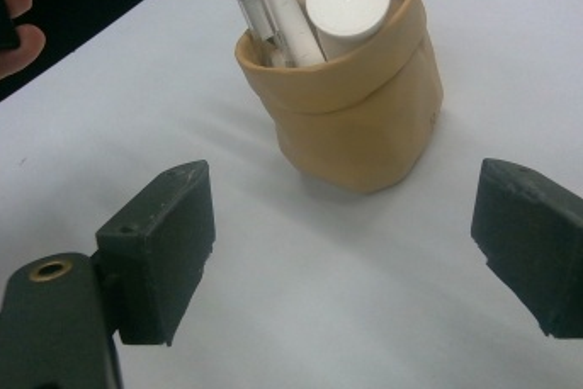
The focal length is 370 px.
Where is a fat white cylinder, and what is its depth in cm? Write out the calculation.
Position in the image: (345, 4)
Edge pixels: (311, 20), (383, 20)
Span in pixels = 383 − 311 = 72 px
Physical span ≈ 2.2 cm
Distance = focal length × physical span ÷ span in pixels = 370 × 2.2 ÷ 72 = 11.3 cm
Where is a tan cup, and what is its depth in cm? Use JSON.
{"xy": [354, 106], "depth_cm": 13.5}
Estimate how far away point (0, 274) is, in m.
0.225
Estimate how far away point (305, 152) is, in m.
0.161
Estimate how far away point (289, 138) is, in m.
0.161
